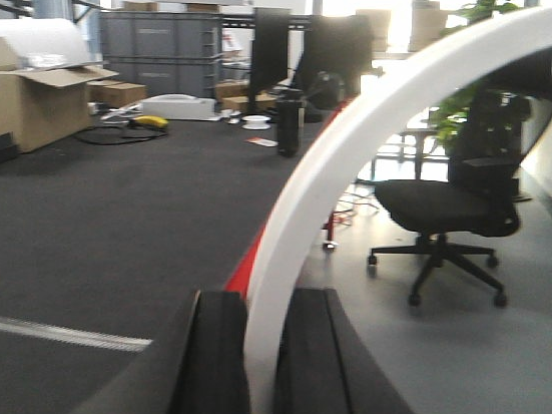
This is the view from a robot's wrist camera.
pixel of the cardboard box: (13, 103)
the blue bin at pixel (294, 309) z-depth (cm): blue bin not visible
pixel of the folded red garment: no folded red garment in view
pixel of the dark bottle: (289, 128)
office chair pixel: (444, 203)
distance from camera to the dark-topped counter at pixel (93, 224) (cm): 106
